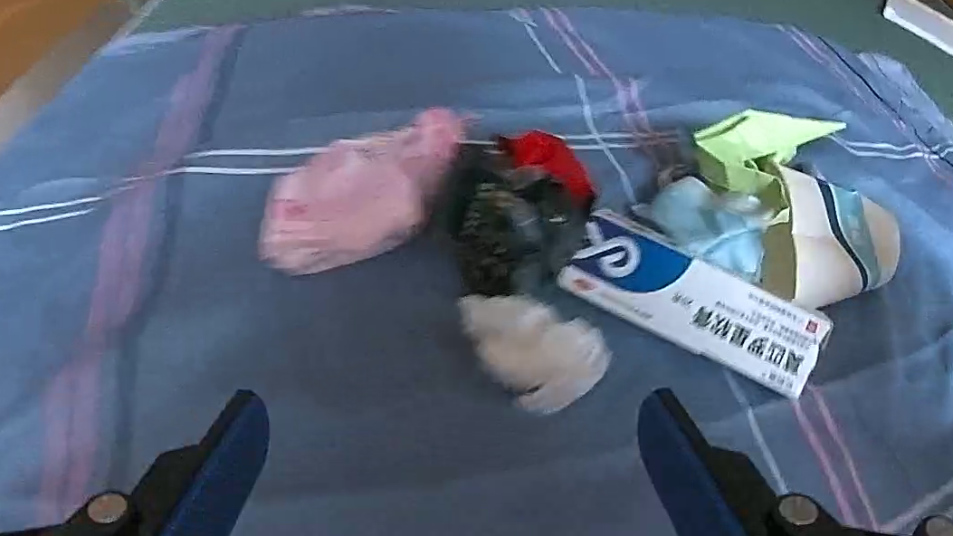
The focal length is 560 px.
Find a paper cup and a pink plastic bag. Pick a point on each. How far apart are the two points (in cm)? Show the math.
Paper cup: pixel (827, 249), depth: about 25.3 cm
Pink plastic bag: pixel (357, 204), depth: about 27.6 cm
Gap in the image plane: about 25.3 cm
Depth gap = 27.6 - 25.3 = 2.3 cm
Distance = sqrt(gap in the image plane^2 + depth gap^2) = sqrt(25.3^2 + 2.3^2) = 25.4 cm
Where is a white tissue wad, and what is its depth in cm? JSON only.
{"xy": [538, 349], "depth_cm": 22.4}
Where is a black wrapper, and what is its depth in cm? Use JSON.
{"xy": [506, 231], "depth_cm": 25.8}
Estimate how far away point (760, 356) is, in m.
0.230
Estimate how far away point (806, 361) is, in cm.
22.0
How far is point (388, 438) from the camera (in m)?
0.219
